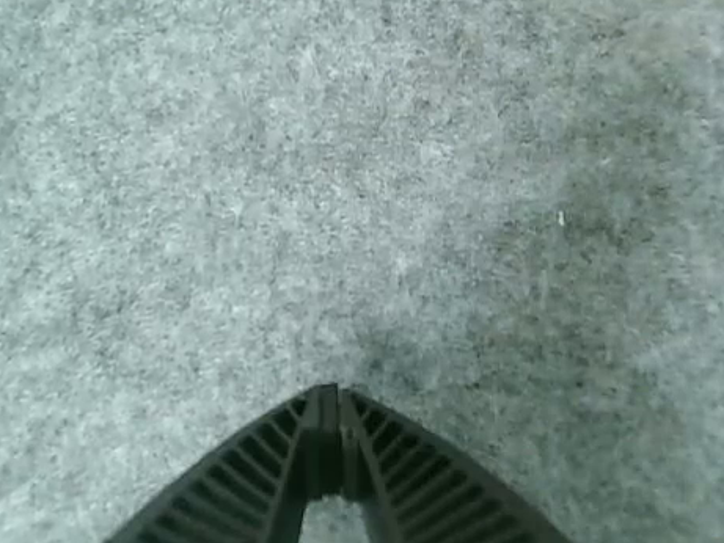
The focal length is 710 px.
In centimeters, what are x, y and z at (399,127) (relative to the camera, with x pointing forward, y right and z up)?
(17.2, 0.9, 3.5)

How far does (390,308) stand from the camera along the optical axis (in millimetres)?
160

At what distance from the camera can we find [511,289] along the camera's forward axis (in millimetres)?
159

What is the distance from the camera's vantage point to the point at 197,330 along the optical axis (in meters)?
0.162

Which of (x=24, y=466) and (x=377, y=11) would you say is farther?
(x=377, y=11)

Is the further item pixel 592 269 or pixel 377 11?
pixel 377 11

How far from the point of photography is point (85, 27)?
0.612ft

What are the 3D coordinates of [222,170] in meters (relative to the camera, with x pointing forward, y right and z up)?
(0.173, -0.034, 0.024)

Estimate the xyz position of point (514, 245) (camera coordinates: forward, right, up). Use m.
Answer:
(0.162, 0.035, 0.006)

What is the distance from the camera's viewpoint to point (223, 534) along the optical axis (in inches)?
3.54

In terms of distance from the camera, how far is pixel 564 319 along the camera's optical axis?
0.513 ft

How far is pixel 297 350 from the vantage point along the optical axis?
0.522 ft

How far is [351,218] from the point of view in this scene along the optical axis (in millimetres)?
167

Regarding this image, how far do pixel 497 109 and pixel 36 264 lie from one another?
116 mm

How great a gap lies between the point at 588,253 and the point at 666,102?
0.140 ft

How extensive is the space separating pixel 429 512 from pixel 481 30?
127 mm

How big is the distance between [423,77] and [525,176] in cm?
3.6

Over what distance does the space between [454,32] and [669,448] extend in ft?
0.361

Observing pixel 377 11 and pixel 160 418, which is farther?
pixel 377 11

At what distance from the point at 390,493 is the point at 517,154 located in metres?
0.097

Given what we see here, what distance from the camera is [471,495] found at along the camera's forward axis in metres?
0.096
